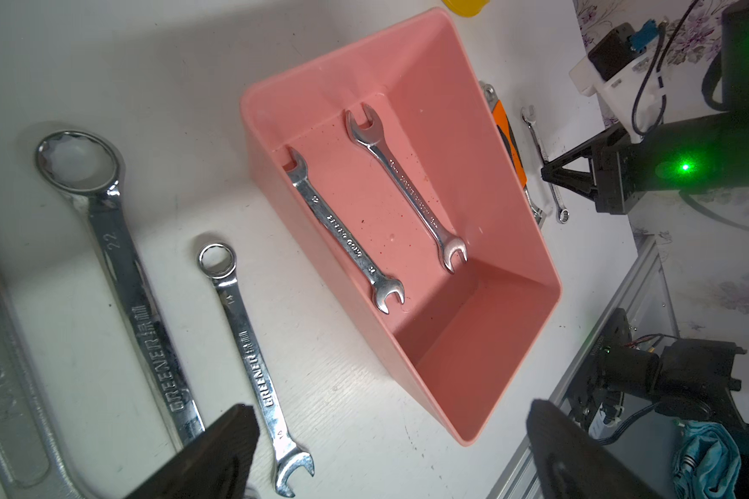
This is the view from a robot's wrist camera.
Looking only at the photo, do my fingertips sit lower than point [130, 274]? Yes.
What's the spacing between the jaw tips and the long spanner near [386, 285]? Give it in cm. 15.7 cm.
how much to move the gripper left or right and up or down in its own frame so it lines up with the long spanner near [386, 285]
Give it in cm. 0.7 cm left and 4.9 cm down.
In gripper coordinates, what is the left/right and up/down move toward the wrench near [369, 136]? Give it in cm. 2.2 cm left and 6.1 cm up.
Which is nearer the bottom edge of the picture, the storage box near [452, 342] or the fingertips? The fingertips.
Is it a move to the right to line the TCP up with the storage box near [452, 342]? Yes.
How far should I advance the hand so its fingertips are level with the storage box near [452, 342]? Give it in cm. 14.5 cm.
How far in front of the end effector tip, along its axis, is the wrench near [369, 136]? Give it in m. 0.201 m.
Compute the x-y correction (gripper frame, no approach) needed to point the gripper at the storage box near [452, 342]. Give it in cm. 5.4 cm right and 10.7 cm down.
